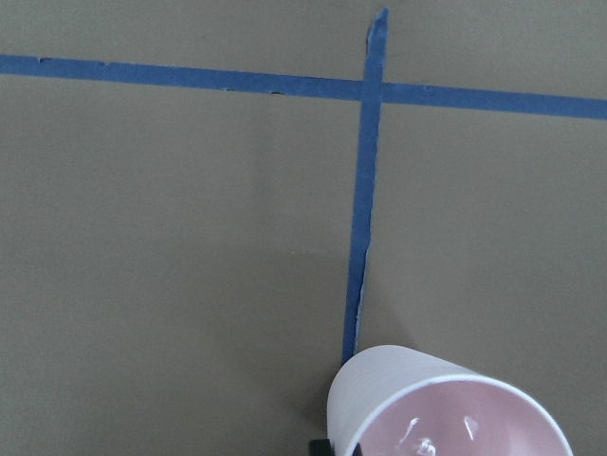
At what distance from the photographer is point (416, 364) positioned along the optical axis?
196 millimetres

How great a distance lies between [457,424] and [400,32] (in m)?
0.193

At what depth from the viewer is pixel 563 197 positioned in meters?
0.218

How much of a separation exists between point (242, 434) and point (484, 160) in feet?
0.594

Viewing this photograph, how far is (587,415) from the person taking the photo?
21.6 centimetres

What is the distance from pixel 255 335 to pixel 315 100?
0.121m

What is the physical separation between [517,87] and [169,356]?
0.219 meters

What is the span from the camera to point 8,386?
0.220 m

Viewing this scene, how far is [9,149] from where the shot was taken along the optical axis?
0.222 meters

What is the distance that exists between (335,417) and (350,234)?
3.32 inches

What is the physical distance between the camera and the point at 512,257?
21.8cm

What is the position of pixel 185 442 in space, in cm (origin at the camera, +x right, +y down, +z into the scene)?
(-5.9, 10.5, 21.8)

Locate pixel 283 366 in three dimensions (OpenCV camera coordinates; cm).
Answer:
(-1.0, 6.7, 21.8)

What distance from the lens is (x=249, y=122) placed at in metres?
0.221

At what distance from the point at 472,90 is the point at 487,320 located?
114 mm

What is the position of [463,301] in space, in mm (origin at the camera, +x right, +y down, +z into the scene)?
(79, 35, 218)

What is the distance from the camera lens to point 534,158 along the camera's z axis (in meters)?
0.219

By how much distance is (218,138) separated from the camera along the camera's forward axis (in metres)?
0.221
